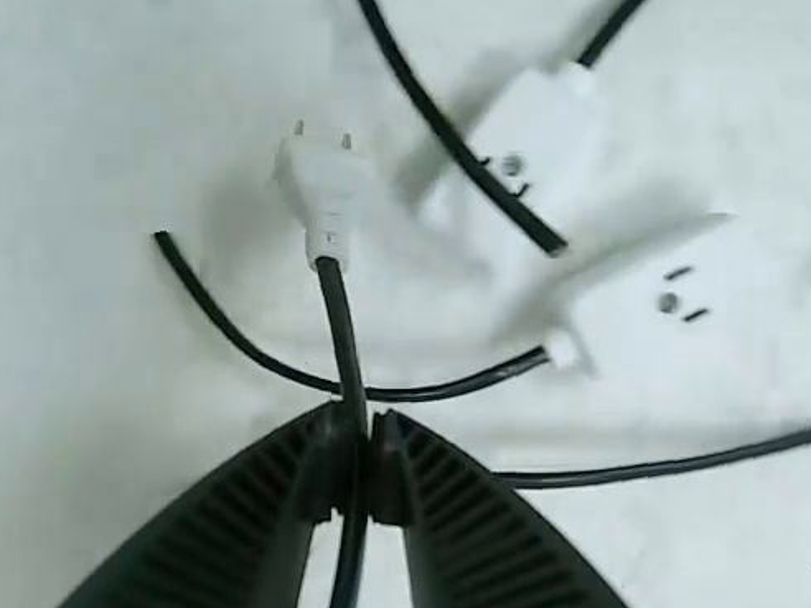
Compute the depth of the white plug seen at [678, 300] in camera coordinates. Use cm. About 19.4 cm.
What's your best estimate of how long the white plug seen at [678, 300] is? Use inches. I'd guess 2.6 in.
